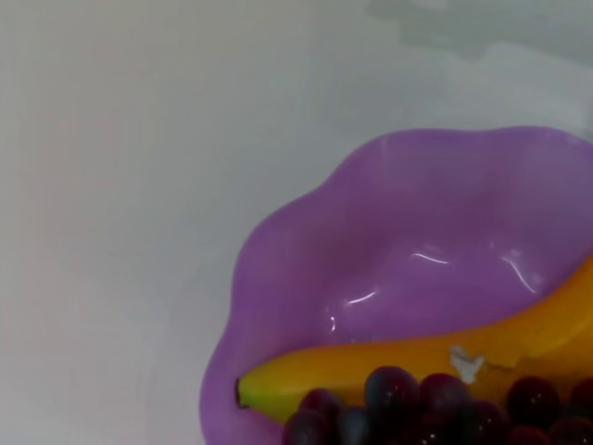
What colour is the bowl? Purple
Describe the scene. A wavy-edged purple bowl sits on a plain pale surface. It holds a yellow banana with a greenish tip and a bunch of dark red grapes. The fruit looks artificial, and the banana has a pale damaged patch.
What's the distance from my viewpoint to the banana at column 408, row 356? The depth of the banana at column 408, row 356 is 0.238 m.
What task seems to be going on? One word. Unclear
